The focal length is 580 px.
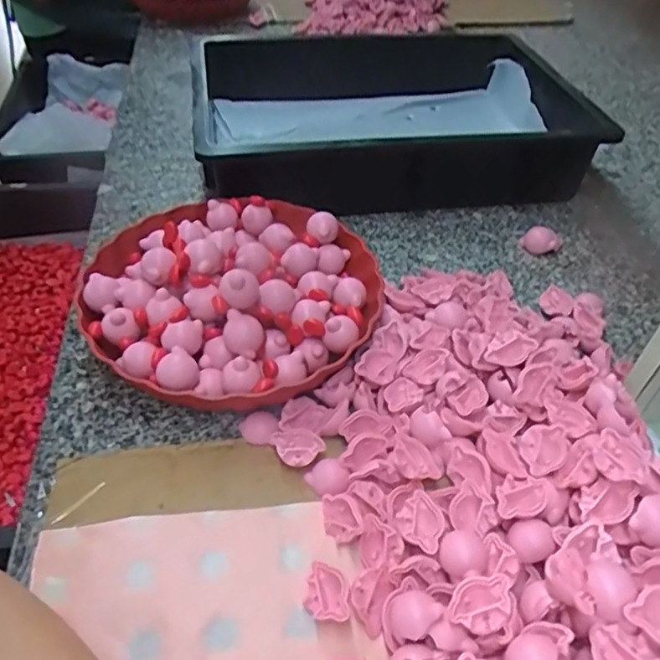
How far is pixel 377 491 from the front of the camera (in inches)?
14.67

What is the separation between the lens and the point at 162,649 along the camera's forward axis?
12.41 inches

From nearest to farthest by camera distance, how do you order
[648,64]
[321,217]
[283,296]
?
[283,296], [321,217], [648,64]

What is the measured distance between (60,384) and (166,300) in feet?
0.35

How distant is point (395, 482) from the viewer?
1.266 ft

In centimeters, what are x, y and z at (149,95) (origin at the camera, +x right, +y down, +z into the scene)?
(-23.8, -30.9, 77.2)

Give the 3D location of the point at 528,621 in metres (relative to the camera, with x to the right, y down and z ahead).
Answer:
(0.104, 0.153, 0.308)

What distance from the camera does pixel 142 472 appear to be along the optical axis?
39.5 cm

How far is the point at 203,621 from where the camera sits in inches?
12.86

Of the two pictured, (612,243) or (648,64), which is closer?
(612,243)

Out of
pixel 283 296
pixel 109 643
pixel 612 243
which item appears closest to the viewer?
pixel 109 643

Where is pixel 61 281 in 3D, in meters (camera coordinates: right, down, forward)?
(-0.396, -0.071, 0.862)

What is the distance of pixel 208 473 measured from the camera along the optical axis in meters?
0.40

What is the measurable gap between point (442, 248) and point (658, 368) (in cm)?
25.8

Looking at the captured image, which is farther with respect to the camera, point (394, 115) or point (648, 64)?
point (648, 64)

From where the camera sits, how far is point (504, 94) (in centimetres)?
80.7

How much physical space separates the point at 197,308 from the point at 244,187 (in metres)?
0.20

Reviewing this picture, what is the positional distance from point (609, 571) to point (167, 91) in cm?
77.0

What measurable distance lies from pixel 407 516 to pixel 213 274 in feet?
0.74

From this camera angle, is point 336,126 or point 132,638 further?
point 336,126

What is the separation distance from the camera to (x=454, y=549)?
343 millimetres

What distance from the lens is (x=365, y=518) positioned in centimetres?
36.0

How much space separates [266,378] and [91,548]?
0.497 feet
